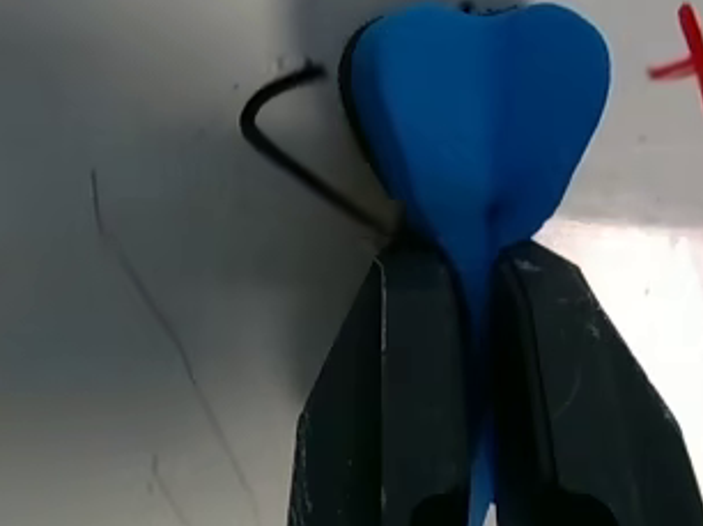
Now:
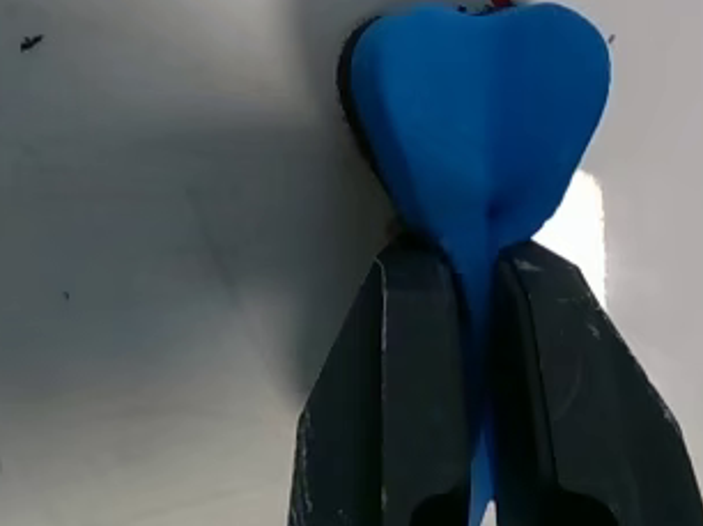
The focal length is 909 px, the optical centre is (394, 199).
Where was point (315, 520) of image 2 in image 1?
on the gripper
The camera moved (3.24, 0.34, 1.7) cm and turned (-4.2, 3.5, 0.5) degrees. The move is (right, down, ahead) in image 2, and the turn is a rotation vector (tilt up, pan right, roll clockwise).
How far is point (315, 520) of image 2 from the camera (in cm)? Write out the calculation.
In image 1: it moves with the camera, so can't triangulate
Estimated depth ≈ 7.6 cm
